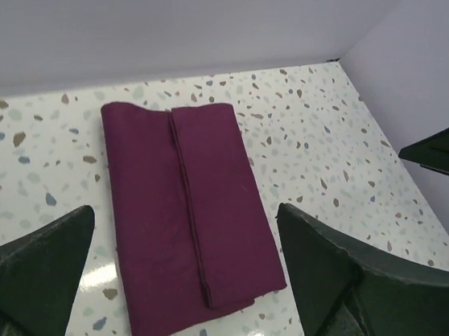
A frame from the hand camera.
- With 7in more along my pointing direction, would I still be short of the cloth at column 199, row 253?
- No
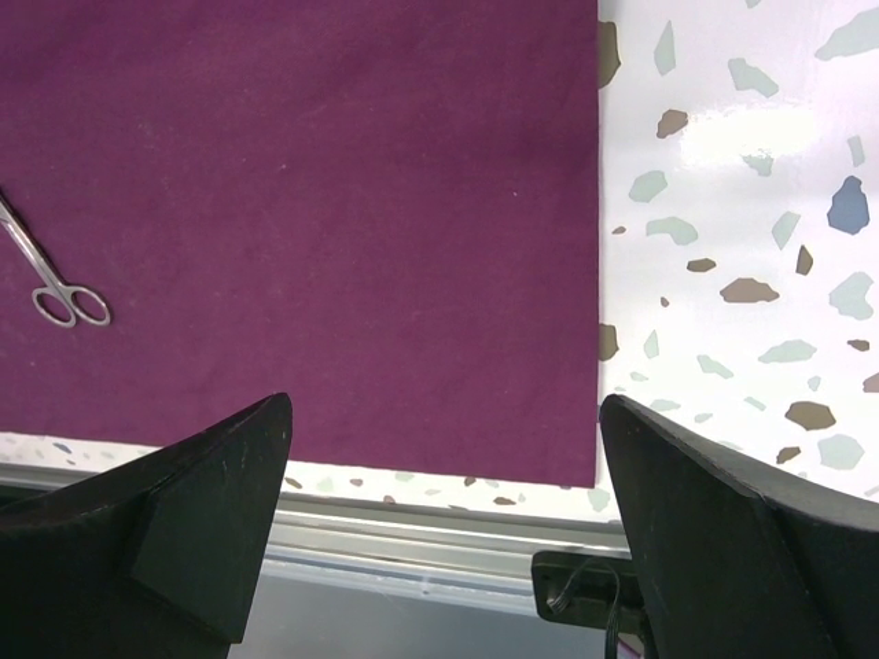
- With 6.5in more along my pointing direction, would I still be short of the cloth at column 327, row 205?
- No
